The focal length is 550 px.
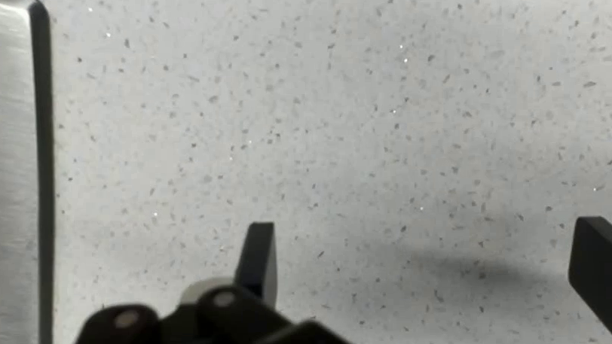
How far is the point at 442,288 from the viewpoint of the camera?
0.820ft

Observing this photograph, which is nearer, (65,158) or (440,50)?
(440,50)

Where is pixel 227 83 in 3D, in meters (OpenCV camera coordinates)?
(-0.034, -0.039, 0.241)

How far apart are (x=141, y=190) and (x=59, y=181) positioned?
0.04m

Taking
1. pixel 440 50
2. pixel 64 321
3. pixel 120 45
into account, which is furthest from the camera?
pixel 64 321

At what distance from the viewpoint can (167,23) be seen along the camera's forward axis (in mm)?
238

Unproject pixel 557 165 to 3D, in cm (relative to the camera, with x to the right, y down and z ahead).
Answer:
(10.5, -0.3, 22.8)

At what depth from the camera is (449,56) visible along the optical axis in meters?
0.22

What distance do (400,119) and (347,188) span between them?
0.126ft

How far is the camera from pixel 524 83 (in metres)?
0.22

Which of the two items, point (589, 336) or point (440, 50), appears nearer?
point (440, 50)

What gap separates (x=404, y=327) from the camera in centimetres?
25.8

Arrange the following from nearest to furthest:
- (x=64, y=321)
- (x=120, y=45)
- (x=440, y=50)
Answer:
1. (x=440, y=50)
2. (x=120, y=45)
3. (x=64, y=321)

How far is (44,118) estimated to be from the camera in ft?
0.84

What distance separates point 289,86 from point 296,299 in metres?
0.10

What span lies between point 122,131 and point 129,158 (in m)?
0.01

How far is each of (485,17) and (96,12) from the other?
0.538ft

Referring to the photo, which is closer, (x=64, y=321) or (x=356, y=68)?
(x=356, y=68)

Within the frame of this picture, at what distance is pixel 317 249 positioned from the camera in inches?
10.02

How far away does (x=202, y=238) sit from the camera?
0.859ft

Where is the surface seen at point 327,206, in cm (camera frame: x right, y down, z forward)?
(1.0, 1.6, 24.8)

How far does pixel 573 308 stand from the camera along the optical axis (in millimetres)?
243

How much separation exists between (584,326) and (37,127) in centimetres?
26.5
